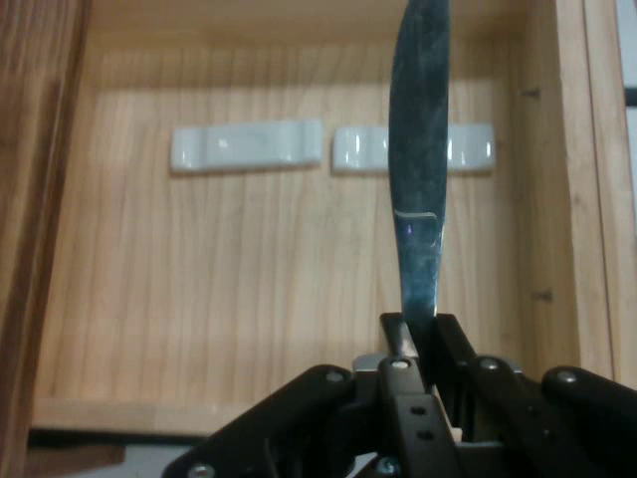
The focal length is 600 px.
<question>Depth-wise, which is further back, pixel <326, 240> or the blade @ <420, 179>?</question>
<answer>Pixel <326, 240> is the farther one.</answer>
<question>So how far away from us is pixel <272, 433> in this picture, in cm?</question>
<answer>11.1 cm or so.</answer>
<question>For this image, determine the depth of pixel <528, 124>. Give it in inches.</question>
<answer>Its depth is about 16.5 in.</answer>
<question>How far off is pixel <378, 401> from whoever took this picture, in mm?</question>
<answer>It's roughly 133 mm from the lens.</answer>
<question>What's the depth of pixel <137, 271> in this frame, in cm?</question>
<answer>Close to 44.0 cm.</answer>
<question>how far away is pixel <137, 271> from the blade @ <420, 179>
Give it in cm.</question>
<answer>Best guess: 31.9 cm.</answer>
